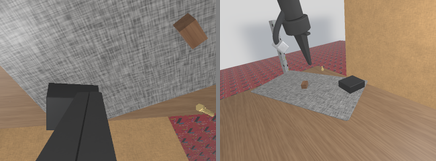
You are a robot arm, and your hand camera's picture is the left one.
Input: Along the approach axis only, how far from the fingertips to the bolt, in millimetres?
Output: Counting only the direction the gripper points, the bolt is ahead of the jaw tips by 223 mm.
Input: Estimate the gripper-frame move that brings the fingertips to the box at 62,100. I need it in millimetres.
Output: Expressed in the hand's own frame, the displacement to the box at 62,100 is 60 mm to the left, 104 mm down and 147 mm forward.
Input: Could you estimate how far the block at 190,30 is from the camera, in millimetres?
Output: From the lens, the block at 190,30 is about 241 mm away.
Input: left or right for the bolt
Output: With the gripper as reference, the bolt sits to the right.
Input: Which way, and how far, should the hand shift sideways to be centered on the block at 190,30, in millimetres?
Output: The left/right displacement of the block at 190,30 relative to the tool tip is 120 mm to the right.
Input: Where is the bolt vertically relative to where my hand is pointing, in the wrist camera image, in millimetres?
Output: Viewed through the wrist-mounted camera, the bolt is displaced vertically from the gripper's boresight by 181 mm down.
